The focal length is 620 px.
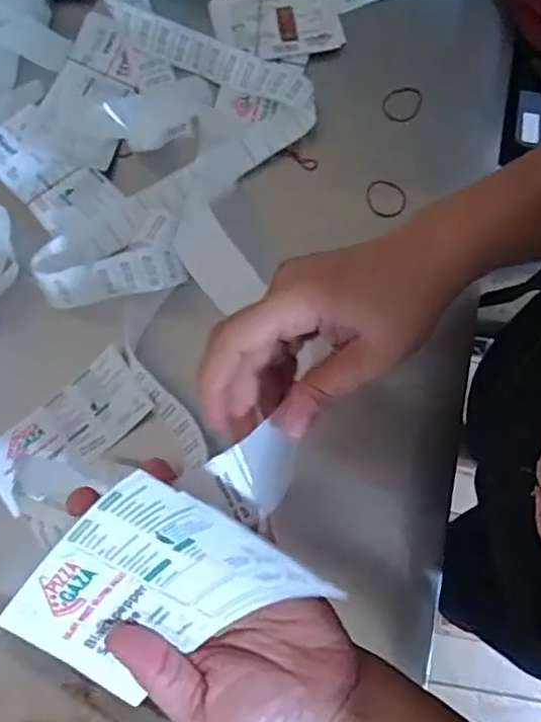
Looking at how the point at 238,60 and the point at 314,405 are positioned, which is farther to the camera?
the point at 238,60

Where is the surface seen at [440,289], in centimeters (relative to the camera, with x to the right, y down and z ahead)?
(7.8, -3.4, 27.2)

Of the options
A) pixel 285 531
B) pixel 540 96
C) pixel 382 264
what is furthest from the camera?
pixel 285 531

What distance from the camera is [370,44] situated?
576 millimetres

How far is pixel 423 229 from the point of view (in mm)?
285

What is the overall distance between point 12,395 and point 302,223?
0.326m

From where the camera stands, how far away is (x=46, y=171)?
56.7 centimetres

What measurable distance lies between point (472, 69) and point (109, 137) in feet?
1.208

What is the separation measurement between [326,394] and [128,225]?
0.339 m

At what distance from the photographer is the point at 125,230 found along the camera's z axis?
55.2 cm

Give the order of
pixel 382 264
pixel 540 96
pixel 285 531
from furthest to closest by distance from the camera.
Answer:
pixel 285 531 > pixel 540 96 > pixel 382 264

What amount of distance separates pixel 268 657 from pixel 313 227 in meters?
0.441

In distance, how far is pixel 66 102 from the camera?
569 mm

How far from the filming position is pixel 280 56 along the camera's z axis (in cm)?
56.3

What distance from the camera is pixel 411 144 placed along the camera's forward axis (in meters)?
0.594

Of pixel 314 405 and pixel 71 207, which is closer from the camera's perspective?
pixel 314 405

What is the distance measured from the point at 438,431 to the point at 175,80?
18.95 inches

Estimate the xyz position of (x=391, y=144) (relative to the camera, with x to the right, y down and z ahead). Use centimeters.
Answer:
(12.3, -21.9, 59.1)

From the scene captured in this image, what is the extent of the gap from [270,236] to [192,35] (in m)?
0.205

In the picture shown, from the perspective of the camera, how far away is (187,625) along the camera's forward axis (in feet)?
0.967

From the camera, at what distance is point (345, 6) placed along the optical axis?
0.572 metres

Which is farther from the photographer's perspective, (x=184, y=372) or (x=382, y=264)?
(x=184, y=372)

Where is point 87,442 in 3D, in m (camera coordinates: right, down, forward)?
(-0.151, 0.064, 0.544)
